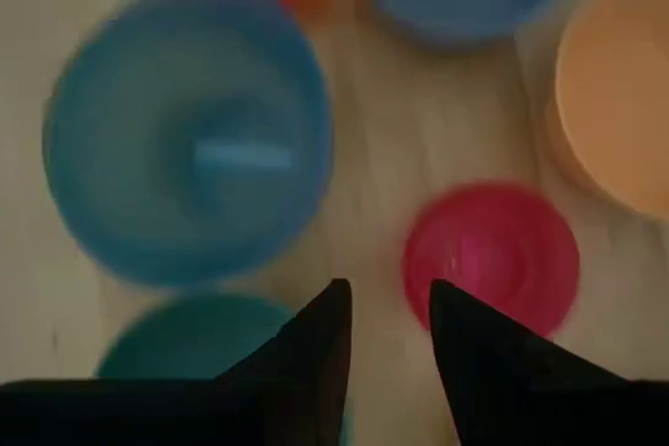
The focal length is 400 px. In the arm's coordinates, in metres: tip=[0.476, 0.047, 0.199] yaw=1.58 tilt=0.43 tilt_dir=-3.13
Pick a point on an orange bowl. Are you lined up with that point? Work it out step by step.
Orange bowl: pixel (648, 123)
Going straight down, the gripper lands at: (373, 273)
Offset right in the picture ≈ 0.219 m
Offset up in the picture ≈ 0.117 m
Picture right, in the arm's axes = (cos(yaw), sin(yaw)) = (cos(1.58), sin(1.58)) = (-0.009, 1.000)
Picture up, in the arm's axes = (-sin(yaw), cos(yaw)) = (-1.000, -0.009)
Move = offset right × picture right + offset up × picture up = 0.219 × (-0.009, 1.000) + 0.117 × (-1.000, -0.009) = (-0.119, 0.218) m
Target = tip + move = (0.476, 0.047) + (-0.119, 0.218) = (0.357, 0.265) m
Length of the move = √((-0.119)² + 0.218²) = 0.248 m
Lined up (within 0.02 m)? 0.248 ≥ 0.02, so no
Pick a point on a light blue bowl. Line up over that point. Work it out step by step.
Light blue bowl: pixel (188, 138)
Going straight down, the gripper lands at: (373, 273)
Offset right in the picture ≈ -0.128 m
Offset up in the picture ≈ 0.094 m
Picture right, in the arm's axes = (cos(yaw), sin(yaw)) = (cos(1.58), sin(1.58)) = (-0.009, 1.000)
Picture up, in the arm's axes = (-sin(yaw), cos(yaw)) = (-1.000, -0.009)
Move = offset right × picture right + offset up × picture up = -0.128 × (-0.009, 1.000) + 0.094 × (-1.000, -0.009) = (-0.093, -0.129) m
Target = tip + move = (0.476, 0.047) + (-0.093, -0.129) = (0.383, -0.082) m
Length of the move = √((-0.093)² + (-0.129)²) = 0.159 m
Lined up before moving (within 0.02 m)? 0.159 ≥ 0.02, so no
